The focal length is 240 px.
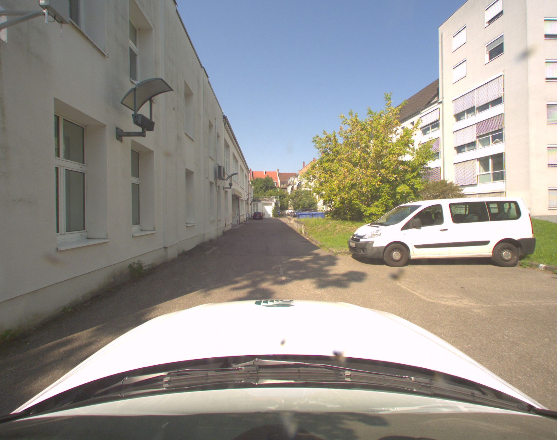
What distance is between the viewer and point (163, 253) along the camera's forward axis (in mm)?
7072

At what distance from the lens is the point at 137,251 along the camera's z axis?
575cm

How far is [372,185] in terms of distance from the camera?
14.2 m

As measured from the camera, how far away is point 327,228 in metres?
15.3

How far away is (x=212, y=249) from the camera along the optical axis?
998cm

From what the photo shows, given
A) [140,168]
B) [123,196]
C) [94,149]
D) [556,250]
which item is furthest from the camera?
[556,250]

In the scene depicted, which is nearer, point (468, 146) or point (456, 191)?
point (456, 191)

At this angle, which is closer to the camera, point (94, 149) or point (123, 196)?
point (94, 149)

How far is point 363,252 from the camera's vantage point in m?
7.10

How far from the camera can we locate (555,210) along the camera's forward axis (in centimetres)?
1785

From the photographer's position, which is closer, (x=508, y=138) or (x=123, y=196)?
(x=123, y=196)

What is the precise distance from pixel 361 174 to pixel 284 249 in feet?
27.3

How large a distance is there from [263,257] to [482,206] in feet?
25.0

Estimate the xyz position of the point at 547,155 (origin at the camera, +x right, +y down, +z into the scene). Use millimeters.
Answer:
(19347, -4612, 17668)

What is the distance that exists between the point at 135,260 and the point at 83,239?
1304mm

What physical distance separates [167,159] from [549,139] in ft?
84.1

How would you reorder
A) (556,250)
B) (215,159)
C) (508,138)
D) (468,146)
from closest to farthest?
(556,250) < (215,159) < (508,138) < (468,146)

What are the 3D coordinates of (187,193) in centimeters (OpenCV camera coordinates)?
(-407, -118, 1036)

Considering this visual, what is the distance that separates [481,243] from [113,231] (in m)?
9.13

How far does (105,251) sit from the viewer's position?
459 centimetres

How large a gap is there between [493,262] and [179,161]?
10372 millimetres

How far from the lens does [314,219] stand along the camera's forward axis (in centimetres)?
1865

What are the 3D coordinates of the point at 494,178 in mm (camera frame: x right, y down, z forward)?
(17944, -3461, 20370)
